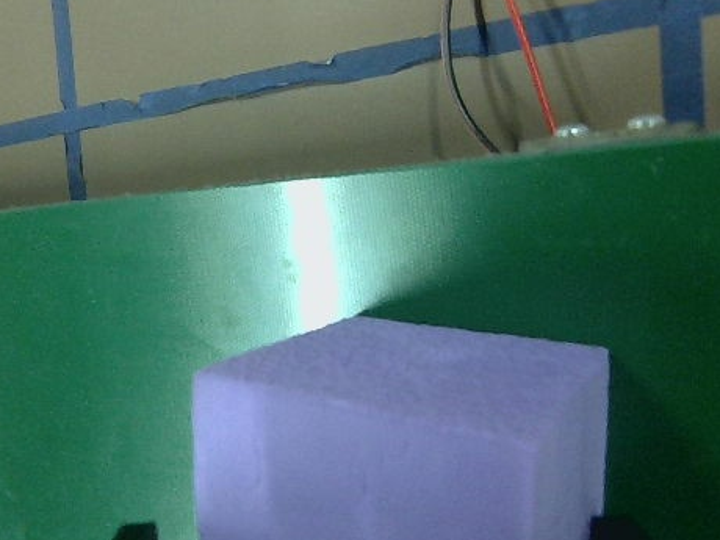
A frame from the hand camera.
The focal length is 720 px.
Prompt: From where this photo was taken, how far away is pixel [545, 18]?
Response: 8.3 in or so.

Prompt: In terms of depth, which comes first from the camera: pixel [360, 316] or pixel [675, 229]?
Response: Pixel [675, 229] is in front.

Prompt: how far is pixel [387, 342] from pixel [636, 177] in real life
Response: About 2.2 in, straight-line.

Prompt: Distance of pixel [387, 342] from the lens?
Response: It's about 5.8 in away.

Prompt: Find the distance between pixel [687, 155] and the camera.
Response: Roughly 5.3 in.

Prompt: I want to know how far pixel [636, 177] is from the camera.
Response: It's about 5.5 in away.

